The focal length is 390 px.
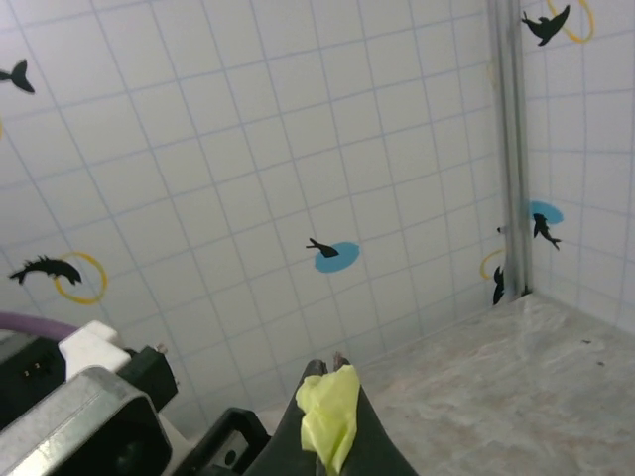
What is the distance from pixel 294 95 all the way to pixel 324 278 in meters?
0.304

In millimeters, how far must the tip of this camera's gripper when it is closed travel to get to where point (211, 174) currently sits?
522

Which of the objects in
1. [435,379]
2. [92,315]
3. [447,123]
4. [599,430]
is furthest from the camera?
[447,123]

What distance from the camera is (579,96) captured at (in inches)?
23.01

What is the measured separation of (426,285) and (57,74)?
2.206 feet

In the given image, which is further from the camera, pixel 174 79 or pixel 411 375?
pixel 411 375

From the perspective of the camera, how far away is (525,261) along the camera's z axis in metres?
0.789

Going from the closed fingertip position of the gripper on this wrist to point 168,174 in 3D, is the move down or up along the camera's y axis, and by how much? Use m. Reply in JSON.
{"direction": "up", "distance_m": 0.127}

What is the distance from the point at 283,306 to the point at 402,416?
0.256m

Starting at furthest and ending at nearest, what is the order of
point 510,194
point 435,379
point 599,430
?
point 510,194 → point 435,379 → point 599,430

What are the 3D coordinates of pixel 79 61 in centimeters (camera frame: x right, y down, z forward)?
(-30.5, -22.3, 48.5)

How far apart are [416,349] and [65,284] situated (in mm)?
571

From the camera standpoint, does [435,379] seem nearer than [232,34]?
No

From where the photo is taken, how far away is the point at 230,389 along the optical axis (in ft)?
2.224

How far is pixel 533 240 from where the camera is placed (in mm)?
767

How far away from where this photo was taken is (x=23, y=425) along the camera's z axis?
0.105m

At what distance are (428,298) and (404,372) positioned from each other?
175 millimetres

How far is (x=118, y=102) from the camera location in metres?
0.510

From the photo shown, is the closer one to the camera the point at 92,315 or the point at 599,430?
the point at 599,430

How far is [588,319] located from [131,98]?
0.801 metres

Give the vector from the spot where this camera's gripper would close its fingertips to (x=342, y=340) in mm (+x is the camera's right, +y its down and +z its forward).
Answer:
(38, 157, 633)

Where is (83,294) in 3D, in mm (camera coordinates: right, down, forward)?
(-344, 80, 558)

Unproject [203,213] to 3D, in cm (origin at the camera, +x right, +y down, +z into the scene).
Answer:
(-17.7, -3.7, 58.4)

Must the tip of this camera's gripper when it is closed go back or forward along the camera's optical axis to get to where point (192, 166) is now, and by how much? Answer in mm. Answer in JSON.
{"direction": "forward", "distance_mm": 467}

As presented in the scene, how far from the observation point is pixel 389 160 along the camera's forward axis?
661 mm

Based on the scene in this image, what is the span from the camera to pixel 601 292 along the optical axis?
0.659 m

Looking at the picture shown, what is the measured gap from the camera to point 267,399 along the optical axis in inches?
27.82
